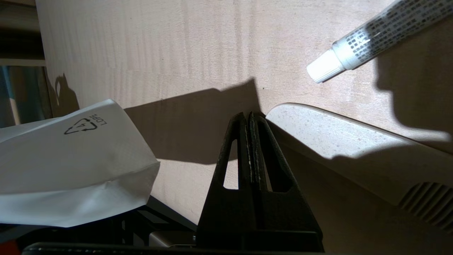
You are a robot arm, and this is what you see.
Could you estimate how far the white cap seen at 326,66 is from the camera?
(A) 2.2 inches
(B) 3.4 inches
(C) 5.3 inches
B
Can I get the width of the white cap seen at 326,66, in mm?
12 millimetres.
